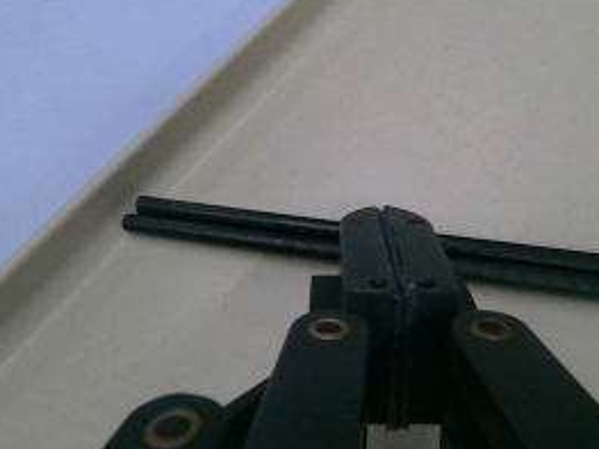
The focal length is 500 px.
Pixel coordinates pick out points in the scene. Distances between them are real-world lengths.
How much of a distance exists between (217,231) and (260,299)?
0.02m

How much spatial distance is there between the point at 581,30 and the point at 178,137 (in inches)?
4.60

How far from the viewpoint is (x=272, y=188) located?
12.5 cm

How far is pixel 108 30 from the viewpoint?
0.16m

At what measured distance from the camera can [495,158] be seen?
12.2 cm

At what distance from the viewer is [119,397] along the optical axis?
10.8 cm

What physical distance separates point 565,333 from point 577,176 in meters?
0.04

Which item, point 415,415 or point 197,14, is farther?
point 197,14

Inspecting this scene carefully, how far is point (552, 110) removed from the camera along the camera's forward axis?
0.415 ft

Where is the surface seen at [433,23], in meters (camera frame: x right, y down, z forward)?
(0.040, -0.059, 0.142)

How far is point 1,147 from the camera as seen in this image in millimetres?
141

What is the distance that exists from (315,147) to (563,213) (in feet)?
0.21

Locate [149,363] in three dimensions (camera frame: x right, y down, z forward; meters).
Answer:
(-0.033, 0.030, 0.110)

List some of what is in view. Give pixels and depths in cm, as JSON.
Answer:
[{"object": "beige tray", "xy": [586, 74], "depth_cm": 13.0}]

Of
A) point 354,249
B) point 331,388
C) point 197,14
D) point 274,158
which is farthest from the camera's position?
point 197,14

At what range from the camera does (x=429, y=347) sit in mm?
72

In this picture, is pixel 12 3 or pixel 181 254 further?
pixel 12 3

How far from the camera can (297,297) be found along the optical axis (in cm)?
11.3
